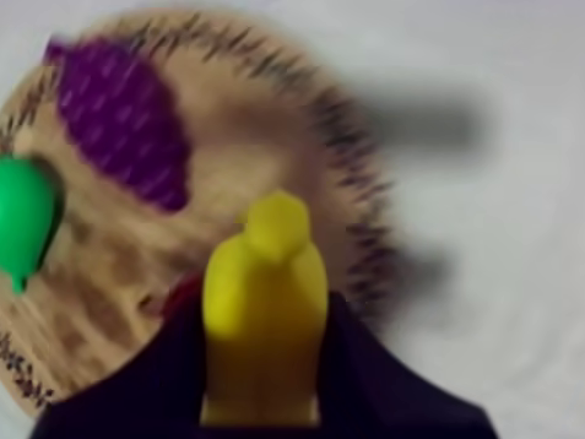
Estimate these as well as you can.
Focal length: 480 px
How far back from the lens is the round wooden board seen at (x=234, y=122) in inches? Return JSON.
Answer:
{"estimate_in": 10.9}
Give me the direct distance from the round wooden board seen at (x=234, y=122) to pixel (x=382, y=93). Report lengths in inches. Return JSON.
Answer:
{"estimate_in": 3.5}
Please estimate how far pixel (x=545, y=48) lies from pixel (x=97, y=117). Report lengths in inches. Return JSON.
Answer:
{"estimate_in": 10.9}
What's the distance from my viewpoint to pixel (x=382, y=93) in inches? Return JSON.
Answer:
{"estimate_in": 10.8}
